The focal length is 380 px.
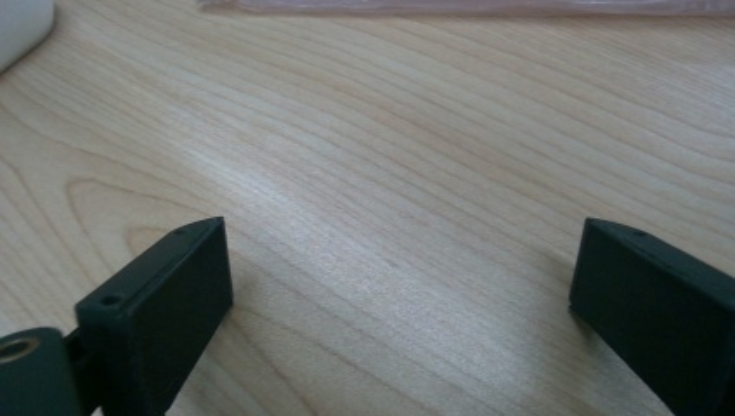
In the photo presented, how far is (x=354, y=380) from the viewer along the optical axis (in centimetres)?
9.2

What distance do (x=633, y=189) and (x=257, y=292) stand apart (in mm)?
114

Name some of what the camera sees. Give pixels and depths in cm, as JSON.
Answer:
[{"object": "bin", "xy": [21, 26], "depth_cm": 14.0}]

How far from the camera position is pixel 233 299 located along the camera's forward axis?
9.8 cm

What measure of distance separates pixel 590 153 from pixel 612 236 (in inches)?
2.20

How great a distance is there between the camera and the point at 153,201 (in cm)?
11.4

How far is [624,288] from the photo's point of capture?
71 millimetres

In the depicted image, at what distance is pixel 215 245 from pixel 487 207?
2.96 inches

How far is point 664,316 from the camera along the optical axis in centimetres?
6.3

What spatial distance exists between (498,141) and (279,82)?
0.078 metres

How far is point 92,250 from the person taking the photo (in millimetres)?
108

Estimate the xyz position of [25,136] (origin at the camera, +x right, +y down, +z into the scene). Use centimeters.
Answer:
(-11.4, -2.4, 12.5)

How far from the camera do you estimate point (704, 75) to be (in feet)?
0.435

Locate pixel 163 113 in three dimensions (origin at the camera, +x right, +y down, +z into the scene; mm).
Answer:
(-69, -33, 128)

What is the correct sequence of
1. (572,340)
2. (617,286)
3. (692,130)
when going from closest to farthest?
(617,286)
(572,340)
(692,130)

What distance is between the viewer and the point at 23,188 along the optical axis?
117 millimetres

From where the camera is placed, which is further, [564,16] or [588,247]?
[564,16]
